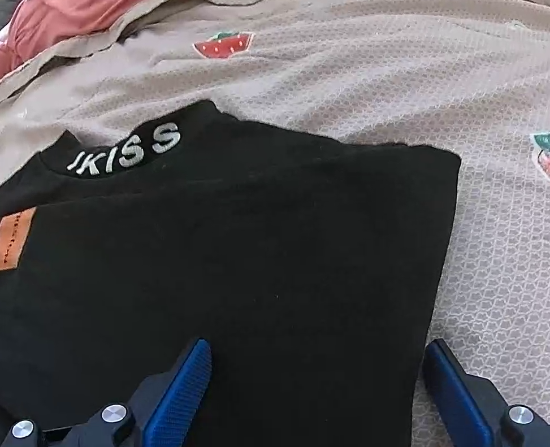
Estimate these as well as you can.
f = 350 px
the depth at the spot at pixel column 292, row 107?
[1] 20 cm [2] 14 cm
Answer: [1] 20 cm
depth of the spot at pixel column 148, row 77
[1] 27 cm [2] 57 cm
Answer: [1] 27 cm
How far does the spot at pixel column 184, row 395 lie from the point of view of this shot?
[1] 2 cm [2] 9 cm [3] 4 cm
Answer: [2] 9 cm
